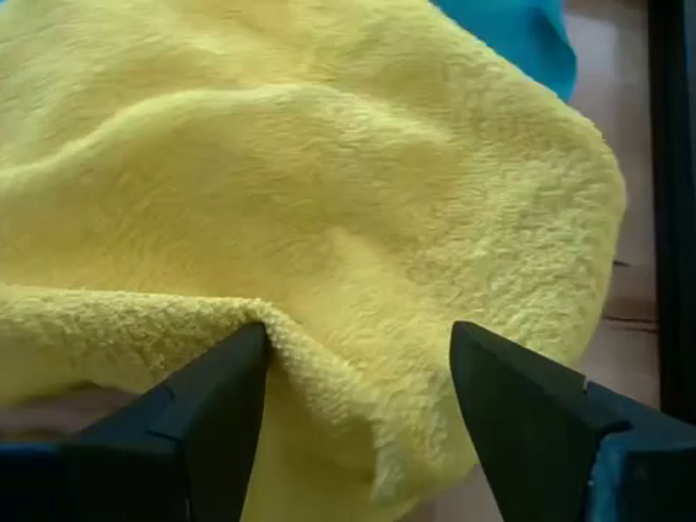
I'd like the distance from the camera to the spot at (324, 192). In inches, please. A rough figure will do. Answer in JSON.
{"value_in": 5}

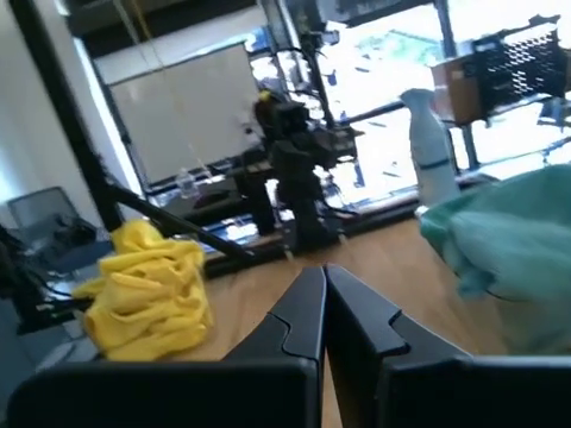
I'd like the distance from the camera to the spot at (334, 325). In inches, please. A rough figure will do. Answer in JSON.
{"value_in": 3}

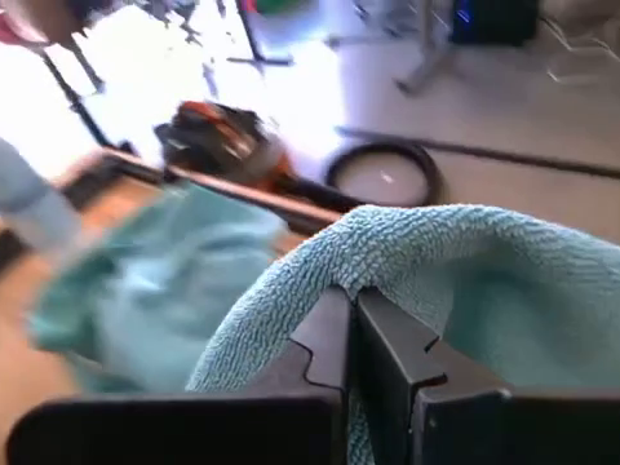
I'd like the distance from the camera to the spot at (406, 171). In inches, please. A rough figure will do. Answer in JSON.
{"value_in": 77}

